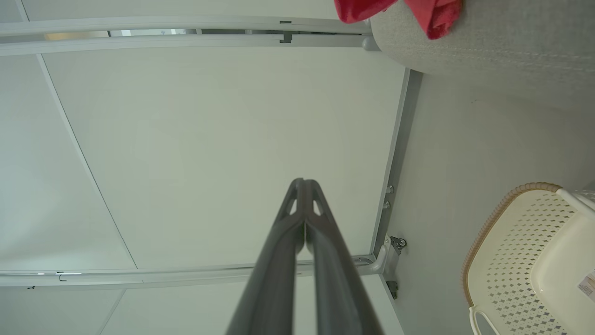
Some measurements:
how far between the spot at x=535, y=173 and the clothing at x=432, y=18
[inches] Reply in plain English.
The real-world distance between the spot at x=535, y=173 and the clothing at x=432, y=18 is approximately 18.1 inches.
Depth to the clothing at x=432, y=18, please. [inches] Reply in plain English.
Relative to the camera, the clothing at x=432, y=18 sits at a depth of 7.9 inches.
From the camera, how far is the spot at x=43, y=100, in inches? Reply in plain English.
The distance from the camera to the spot at x=43, y=100 is 28.9 inches.
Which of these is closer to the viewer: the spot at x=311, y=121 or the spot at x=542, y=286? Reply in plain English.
Looking at the spot at x=311, y=121 and the spot at x=542, y=286, the camera sits closer to the spot at x=542, y=286.
